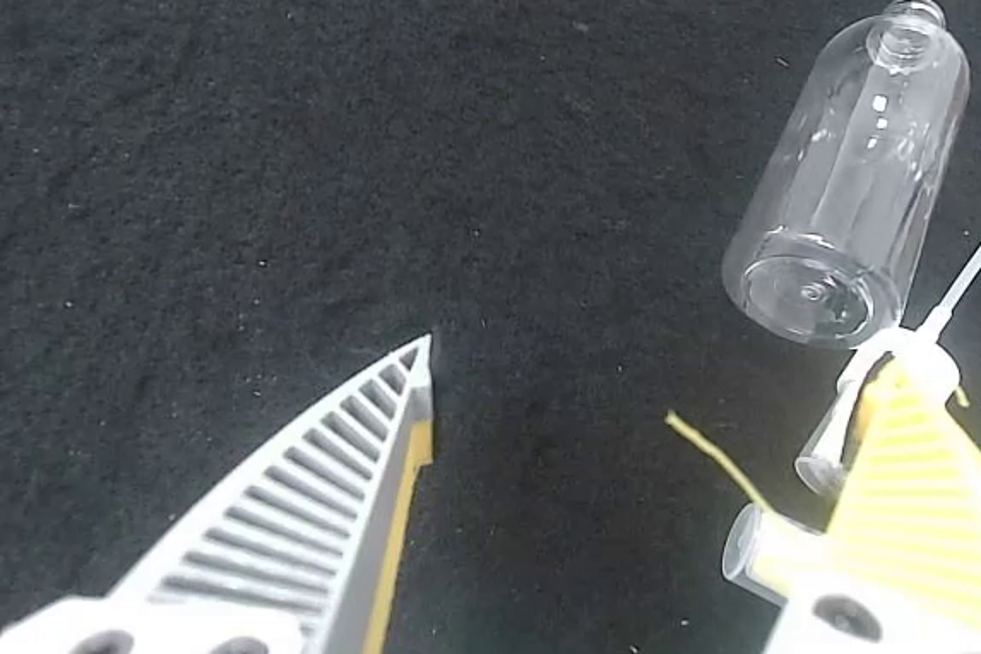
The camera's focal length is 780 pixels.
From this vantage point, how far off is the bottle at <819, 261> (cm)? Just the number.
17.1
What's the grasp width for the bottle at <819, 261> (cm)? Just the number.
4.1
